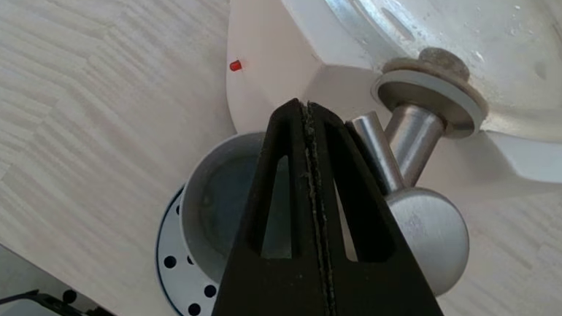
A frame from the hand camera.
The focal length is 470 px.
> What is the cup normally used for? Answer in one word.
Drinking
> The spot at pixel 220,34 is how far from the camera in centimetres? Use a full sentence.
The scene depth at the spot at pixel 220,34 is 37.8 centimetres.
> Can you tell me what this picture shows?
A black gripper is seen over a pale wood-grain surface, with a light grey cup on a dotted round base and a white object with metal fittings nearby.
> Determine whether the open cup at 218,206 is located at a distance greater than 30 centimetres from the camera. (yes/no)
No
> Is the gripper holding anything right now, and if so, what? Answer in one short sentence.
The gripper doesn't appear to be holding anything.
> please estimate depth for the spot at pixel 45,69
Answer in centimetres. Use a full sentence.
The distance between the lens and the spot at pixel 45,69 is 35.4 centimetres.
